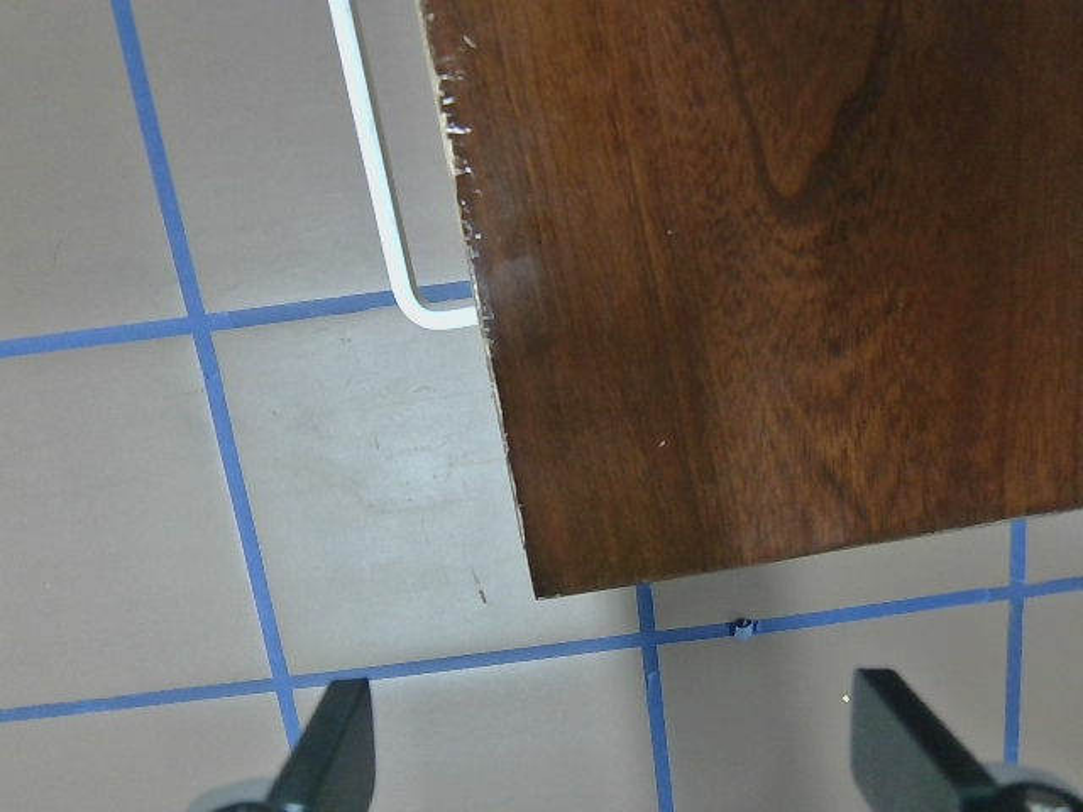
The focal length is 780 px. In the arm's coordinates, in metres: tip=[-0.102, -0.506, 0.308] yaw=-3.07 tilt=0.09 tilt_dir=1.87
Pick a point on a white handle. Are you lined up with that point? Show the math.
White handle: at (427, 312)
Spot straight below the gripper: (578, 516)
Error right in the image: about -0.054 m
Error up in the image: about 0.065 m
Image right, in the arm's axes = (cos(yaw), sin(yaw)) = (cos(-3.07), sin(-3.07)) = (-0.997, -0.072)
Image up, in the arm's axes = (-sin(yaw), cos(yaw)) = (0.072, -0.997)
Move = error right * image right + error up * image up = -0.054 * (-0.997, -0.072) + 0.065 * (0.072, -0.997) = (0.059, -0.061) m
Goal = tip + move = (-0.102, -0.506) + (0.059, -0.061) = (-0.043, -0.567) m
Length of the move = sqrt(0.059^2 + (-0.061)^2) = 0.085 m
Lined up (within 0.02 m)? 0.085 >= 0.02, so no
